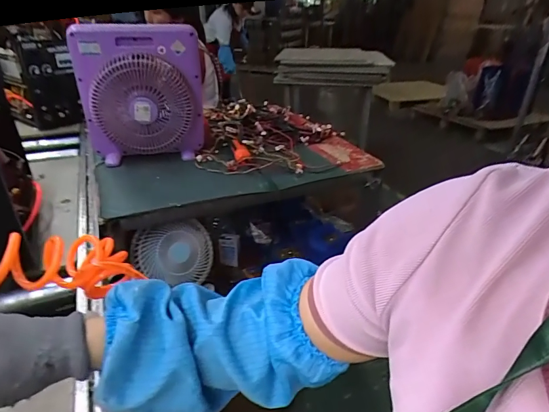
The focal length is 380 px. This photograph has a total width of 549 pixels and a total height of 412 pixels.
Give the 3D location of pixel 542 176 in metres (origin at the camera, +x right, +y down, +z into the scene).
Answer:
(0.144, -0.016, 0.203)

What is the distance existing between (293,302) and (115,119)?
2.547ft

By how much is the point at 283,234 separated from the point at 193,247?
1.372 ft

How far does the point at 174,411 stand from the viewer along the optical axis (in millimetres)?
330

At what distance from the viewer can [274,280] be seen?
353mm

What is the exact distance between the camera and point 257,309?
35.3 centimetres

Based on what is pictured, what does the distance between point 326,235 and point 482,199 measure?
1066 millimetres

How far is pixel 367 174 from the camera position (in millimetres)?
1043

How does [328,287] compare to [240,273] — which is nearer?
[328,287]

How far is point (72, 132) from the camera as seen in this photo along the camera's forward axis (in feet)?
4.418

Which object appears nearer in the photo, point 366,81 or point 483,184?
point 483,184

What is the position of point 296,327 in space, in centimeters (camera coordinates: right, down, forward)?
(1.9, 10.7, 32.9)

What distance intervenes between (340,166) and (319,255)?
33.9 cm

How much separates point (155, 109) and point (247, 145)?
0.258 metres

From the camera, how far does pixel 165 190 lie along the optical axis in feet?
2.978

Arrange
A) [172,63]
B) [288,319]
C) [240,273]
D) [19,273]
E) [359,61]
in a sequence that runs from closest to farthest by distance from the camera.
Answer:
[288,319] < [19,273] < [172,63] < [240,273] < [359,61]

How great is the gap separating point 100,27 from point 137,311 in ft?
2.789

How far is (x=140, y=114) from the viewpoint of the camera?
0.945m

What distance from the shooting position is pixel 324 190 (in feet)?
3.443

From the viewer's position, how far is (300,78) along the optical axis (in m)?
2.081

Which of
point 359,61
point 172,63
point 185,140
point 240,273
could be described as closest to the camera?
point 172,63

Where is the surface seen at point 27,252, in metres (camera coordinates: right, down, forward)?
(-0.422, 0.079, 0.641)

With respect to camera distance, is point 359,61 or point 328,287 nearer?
point 328,287
